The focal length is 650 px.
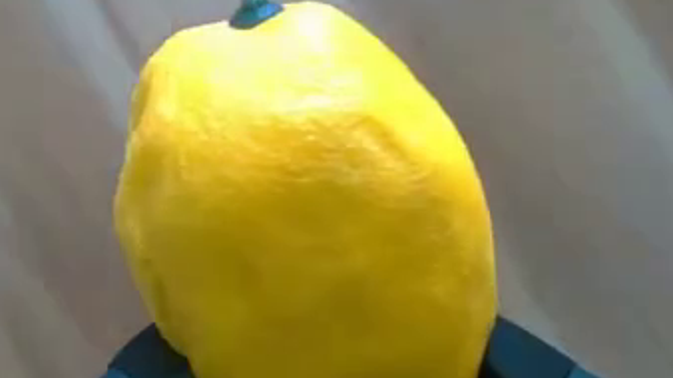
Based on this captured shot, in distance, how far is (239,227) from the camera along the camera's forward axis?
70 millimetres

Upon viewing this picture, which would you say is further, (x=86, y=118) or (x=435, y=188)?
(x=86, y=118)

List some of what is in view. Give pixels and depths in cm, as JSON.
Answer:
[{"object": "yellow lemon", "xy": [307, 243], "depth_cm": 7.0}]

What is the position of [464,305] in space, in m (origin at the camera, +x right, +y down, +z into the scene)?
(0.014, 0.013, 0.075)

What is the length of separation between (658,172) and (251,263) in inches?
3.67

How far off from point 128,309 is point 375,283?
0.083 metres

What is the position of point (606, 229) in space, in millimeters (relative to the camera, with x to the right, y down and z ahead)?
(52, 8, 130)

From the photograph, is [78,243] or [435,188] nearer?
[435,188]

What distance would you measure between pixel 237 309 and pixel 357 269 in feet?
0.046

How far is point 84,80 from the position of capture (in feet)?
0.451

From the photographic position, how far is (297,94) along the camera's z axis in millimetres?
73

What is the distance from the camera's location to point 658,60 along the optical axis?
0.426 ft

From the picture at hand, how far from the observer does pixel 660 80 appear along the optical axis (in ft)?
0.426

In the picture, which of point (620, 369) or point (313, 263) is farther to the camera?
point (620, 369)

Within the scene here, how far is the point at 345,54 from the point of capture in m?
0.077

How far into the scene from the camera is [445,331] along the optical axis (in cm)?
7.4

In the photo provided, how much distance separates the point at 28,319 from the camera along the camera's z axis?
138mm
